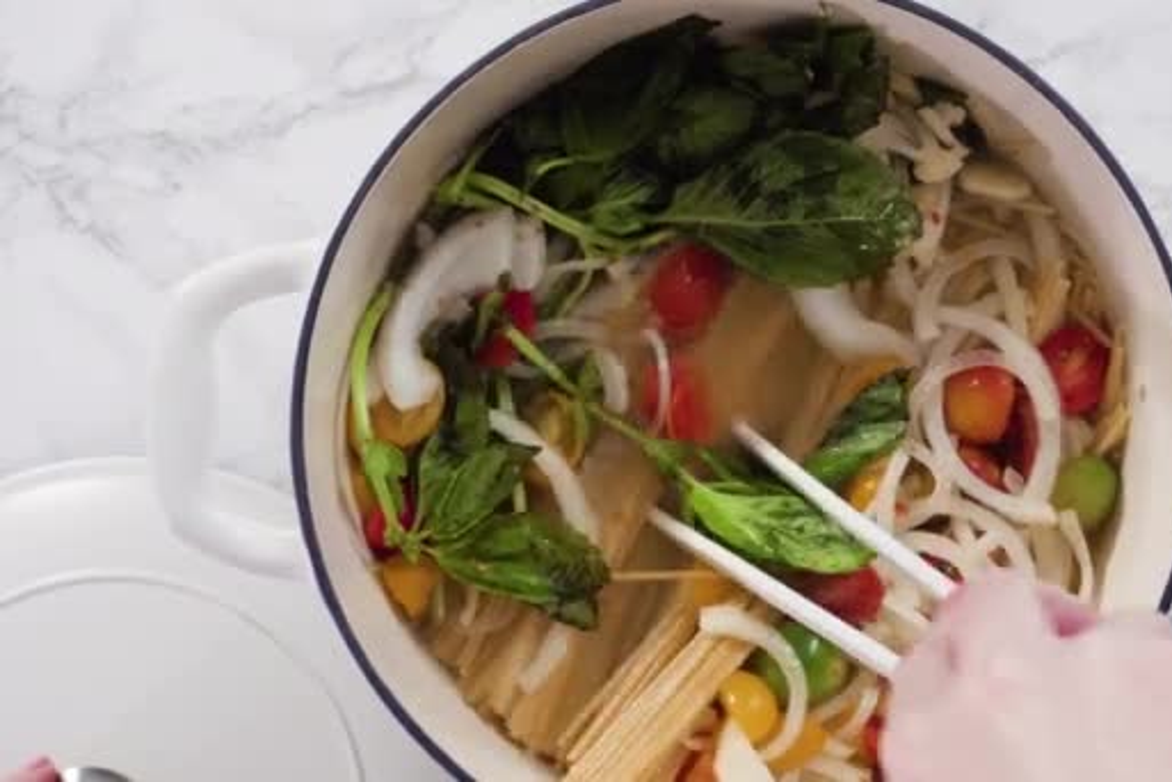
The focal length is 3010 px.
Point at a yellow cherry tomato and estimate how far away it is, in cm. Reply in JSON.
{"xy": [400, 421], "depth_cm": 92.9}
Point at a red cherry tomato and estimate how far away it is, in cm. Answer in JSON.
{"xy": [688, 289], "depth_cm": 95.7}
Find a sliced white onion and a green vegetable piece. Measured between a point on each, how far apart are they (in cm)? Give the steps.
Sliced white onion: pixel (1042, 405), depth ≈ 97.1 cm
Green vegetable piece: pixel (798, 211), depth ≈ 92.8 cm
Gap across the image ≈ 10.0 cm
Depth gap = 97.1 - 92.8 = 4.3 cm
Distance = √(gap across the image² + depth gap²) = √(10.0² + 4.3²) = 10.9 cm
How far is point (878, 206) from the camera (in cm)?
92.7
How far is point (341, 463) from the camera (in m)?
0.92
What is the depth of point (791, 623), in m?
0.96
